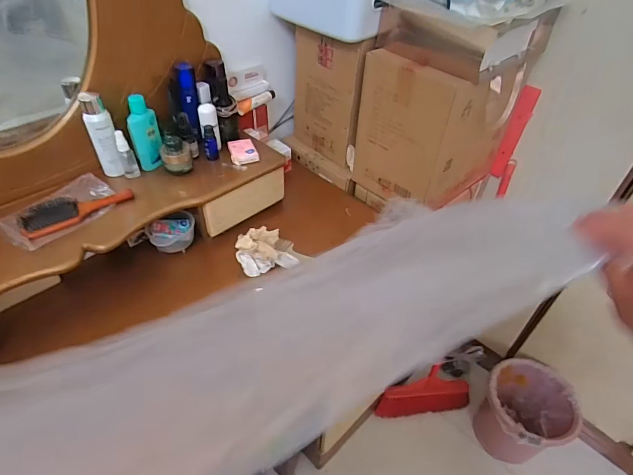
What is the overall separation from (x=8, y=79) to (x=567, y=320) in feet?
7.091

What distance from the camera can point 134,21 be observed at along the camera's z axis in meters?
0.739

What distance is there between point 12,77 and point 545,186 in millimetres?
1821

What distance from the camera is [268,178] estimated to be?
919 millimetres

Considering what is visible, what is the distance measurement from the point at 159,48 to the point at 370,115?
460 mm

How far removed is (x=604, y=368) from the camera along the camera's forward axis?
4.110 ft

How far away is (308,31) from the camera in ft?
3.032

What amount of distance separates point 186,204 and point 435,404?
1.160 meters

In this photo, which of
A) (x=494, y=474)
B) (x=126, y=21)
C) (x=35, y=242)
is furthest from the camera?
(x=494, y=474)

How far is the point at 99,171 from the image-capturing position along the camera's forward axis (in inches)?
32.29

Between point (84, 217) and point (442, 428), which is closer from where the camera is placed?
point (84, 217)

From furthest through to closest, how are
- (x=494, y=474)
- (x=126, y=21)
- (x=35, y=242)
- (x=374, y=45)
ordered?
(x=494, y=474), (x=374, y=45), (x=126, y=21), (x=35, y=242)

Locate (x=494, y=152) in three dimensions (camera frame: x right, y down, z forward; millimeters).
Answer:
(476, -227, 1048)

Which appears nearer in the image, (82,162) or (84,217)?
(84,217)

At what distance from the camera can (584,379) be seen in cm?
135.1

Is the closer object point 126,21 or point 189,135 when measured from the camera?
point 126,21

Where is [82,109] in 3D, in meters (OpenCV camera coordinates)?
(-0.441, -0.242, 0.738)

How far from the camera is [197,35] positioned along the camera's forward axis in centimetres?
83.4

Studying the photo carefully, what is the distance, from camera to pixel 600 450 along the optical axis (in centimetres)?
135.3

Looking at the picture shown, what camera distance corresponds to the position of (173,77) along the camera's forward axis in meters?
0.832

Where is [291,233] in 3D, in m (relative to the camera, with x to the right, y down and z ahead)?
(-0.067, -0.010, 1.026)

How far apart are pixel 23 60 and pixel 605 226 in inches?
72.10

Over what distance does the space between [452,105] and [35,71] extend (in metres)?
1.556
